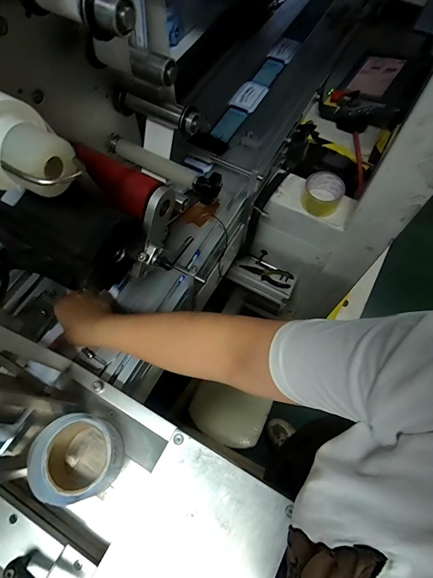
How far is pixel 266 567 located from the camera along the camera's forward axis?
381 millimetres

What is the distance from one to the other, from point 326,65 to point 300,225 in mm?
406

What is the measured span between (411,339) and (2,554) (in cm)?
49.3

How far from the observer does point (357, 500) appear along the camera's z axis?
0.234 m

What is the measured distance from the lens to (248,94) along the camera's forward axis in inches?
29.89

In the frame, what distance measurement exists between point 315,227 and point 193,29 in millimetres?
646

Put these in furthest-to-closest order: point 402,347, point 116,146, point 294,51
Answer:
1. point 294,51
2. point 116,146
3. point 402,347

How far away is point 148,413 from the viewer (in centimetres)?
46.1

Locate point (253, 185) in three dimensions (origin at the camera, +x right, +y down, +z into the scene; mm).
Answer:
(70, -197, 631)

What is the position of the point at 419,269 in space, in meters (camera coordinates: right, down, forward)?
(0.969, -0.091, 1.575)

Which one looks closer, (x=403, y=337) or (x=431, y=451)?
(x=431, y=451)

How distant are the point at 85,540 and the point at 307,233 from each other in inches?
28.27

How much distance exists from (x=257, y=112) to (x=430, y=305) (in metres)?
1.458

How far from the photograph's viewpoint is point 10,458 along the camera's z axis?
1.534 ft

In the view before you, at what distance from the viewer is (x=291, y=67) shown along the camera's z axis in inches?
31.80

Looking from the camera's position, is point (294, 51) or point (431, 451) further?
point (294, 51)

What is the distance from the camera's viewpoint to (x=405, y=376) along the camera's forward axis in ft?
0.669

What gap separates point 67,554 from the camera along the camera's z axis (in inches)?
15.46

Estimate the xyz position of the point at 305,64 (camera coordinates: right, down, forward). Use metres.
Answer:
(0.221, -0.558, 0.822)

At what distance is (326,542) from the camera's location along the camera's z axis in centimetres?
24.4

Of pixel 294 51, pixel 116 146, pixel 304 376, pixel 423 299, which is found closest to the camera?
pixel 304 376

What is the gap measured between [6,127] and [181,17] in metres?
0.826
